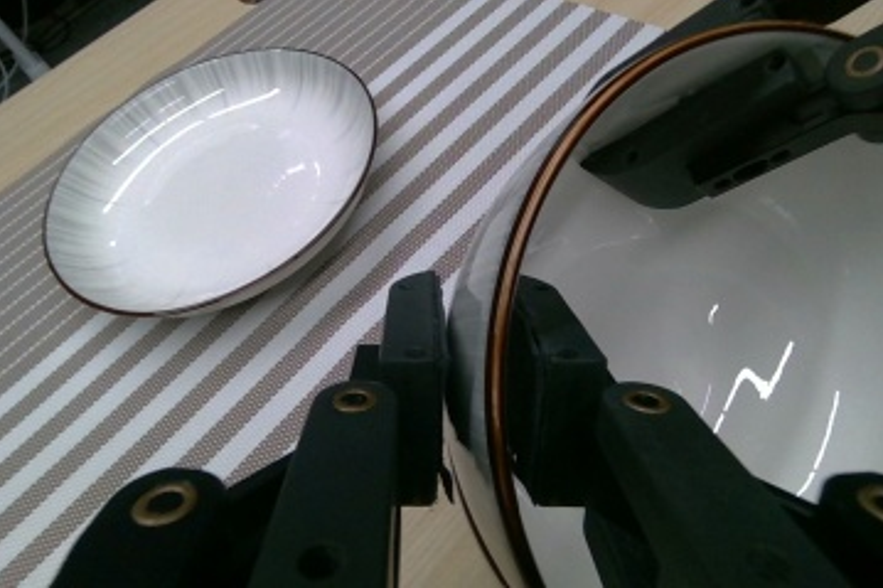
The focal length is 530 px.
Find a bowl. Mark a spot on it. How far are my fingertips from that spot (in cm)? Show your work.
Where the fingertips would meet: pixel (471, 323), depth ≈ 11.2 cm
Bowl: pixel (207, 193), depth ≈ 29.8 cm
Ahead = object depth − fingertip depth = 29.8 − 11.2 = 18.6 cm
Right of the fingertips ≈ -13.0 cm
Down from the fingertips ≈ -6.2 cm
Straight-line distance = √(ahead² + right² + down²) = √(18.6² + (-13.0)² + (-6.2)²) = 23.5 cm
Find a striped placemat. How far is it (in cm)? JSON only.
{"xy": [65, 397], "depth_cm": 25.2}
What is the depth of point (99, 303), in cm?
23.7
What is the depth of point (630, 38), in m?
0.309
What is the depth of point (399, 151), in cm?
29.6
